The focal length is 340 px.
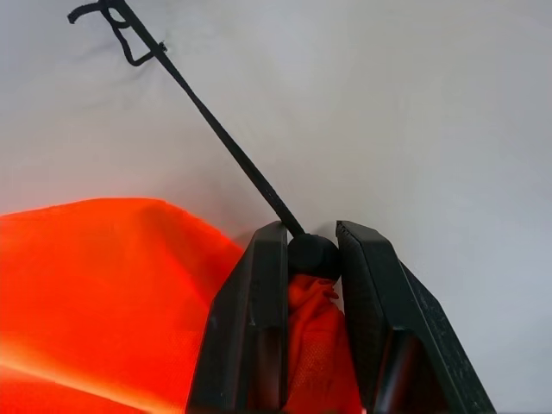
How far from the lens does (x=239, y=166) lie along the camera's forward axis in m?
0.112

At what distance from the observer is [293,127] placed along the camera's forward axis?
4.55 inches

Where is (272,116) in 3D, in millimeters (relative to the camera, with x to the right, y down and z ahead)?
(-2, -32, 118)

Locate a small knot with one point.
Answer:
(122, 21)

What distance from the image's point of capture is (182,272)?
96 mm

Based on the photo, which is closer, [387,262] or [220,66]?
[387,262]

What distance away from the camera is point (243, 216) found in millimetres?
106

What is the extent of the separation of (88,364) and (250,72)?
0.104 meters

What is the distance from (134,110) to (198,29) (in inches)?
1.64

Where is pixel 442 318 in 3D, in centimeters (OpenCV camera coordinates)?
(3.1, 2.1, 6.3)

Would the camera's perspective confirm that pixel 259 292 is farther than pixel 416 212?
No

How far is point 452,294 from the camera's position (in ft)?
0.302

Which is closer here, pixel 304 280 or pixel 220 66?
pixel 304 280

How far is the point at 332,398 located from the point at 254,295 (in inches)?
1.13

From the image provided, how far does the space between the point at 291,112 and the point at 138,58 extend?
0.069 m

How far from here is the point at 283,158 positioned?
0.113 meters

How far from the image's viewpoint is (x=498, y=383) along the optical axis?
8.5 centimetres

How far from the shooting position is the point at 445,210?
3.95 inches

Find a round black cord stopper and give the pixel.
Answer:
(312, 255)
